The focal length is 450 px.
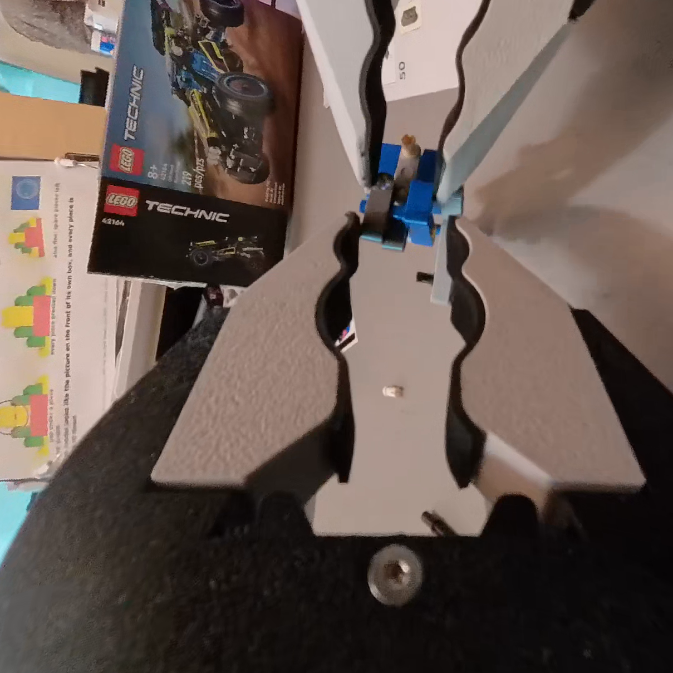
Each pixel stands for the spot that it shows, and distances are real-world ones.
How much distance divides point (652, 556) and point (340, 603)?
0.04 m

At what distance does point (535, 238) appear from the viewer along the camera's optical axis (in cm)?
15.8

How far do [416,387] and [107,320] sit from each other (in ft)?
1.07

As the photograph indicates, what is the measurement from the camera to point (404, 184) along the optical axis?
0.480 feet

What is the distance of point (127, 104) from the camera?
13.08 inches

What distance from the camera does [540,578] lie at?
0.05m

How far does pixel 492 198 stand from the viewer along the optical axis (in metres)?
0.18

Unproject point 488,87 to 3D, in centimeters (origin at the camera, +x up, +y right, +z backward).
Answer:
(6.4, 3.9, -10.0)

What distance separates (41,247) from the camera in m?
0.44

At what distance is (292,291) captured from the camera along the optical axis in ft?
0.34

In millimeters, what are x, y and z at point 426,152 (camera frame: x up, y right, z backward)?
(65, 32, -145)

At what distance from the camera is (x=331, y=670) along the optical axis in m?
0.05

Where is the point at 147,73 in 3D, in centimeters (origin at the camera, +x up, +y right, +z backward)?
(20.3, -14.0, -33.7)

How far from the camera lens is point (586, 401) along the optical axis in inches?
2.85
